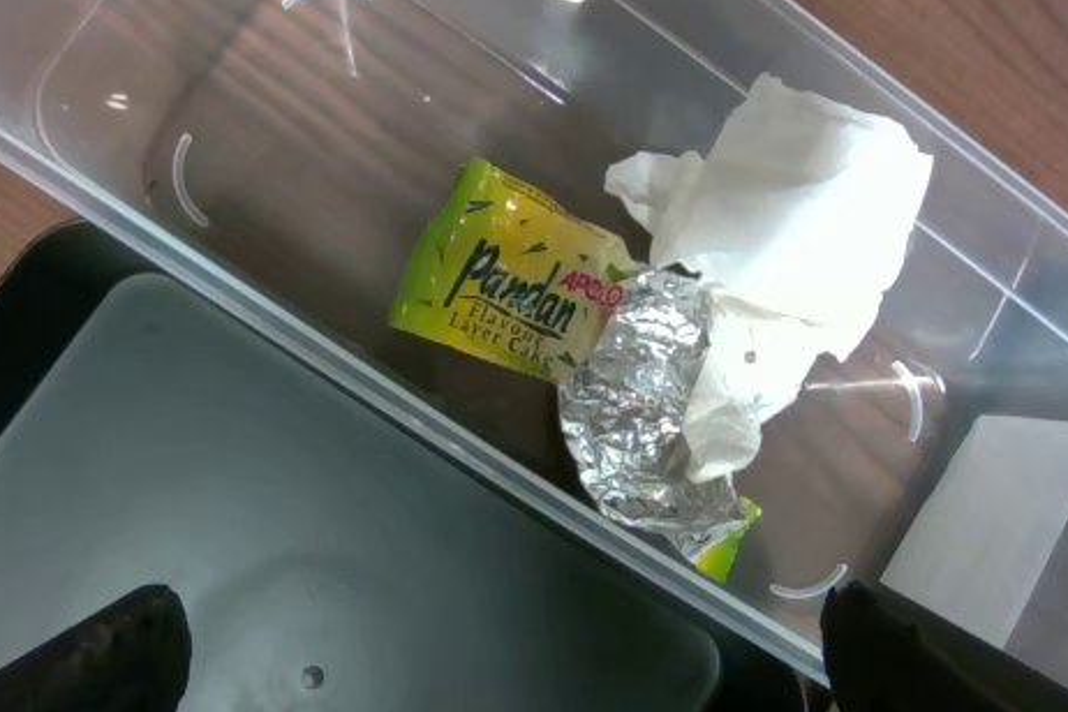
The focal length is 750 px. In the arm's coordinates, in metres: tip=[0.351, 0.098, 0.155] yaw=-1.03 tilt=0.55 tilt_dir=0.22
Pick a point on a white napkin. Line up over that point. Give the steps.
White napkin: pixel (784, 213)
Going straight down, the gripper lands at: (414, 487)
Error right in the picture: about 0.092 m
Error up in the picture: about 0.080 m
Picture right, in the arm's axes = (cos(yaw), sin(yaw)) = (cos(-1.03), sin(-1.03)) = (0.515, -0.857)
Picture up, in the arm's axes = (-sin(yaw), cos(yaw)) = (0.857, 0.515)
Move = error right * picture right + error up * picture up = 0.092 * (0.515, -0.857) + 0.080 * (0.857, 0.515) = (0.116, -0.038) m
Goal = tip + move = (0.351, 0.098) + (0.116, -0.038) = (0.467, 0.060) m
Length of the move = sqrt(0.116^2 + (-0.038)^2) = 0.122 m
Lined up before moving (within 0.02 m)? 0.122 >= 0.02, so no
